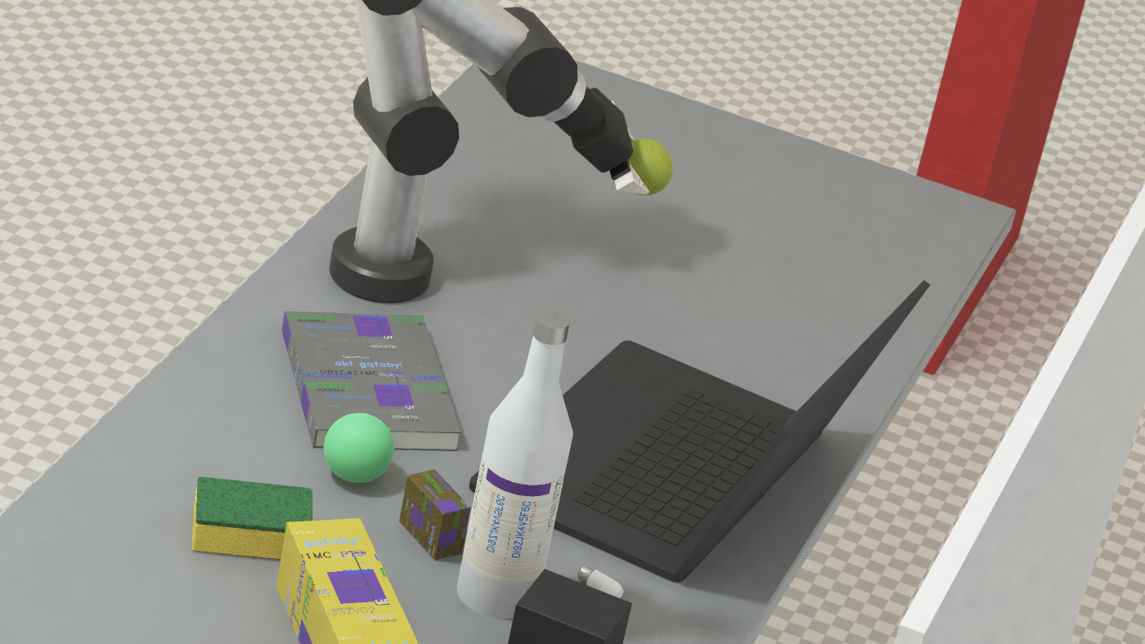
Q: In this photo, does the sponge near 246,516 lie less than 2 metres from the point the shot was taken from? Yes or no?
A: No
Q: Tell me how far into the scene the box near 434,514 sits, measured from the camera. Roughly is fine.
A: Around 3.1 metres
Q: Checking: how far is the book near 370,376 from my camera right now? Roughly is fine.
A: Around 3.4 metres
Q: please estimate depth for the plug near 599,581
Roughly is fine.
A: Around 3.1 metres
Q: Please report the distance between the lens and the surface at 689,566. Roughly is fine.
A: Around 3.2 metres
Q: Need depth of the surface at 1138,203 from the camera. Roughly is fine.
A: Around 3.2 metres
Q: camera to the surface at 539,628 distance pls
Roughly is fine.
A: Around 3.0 metres
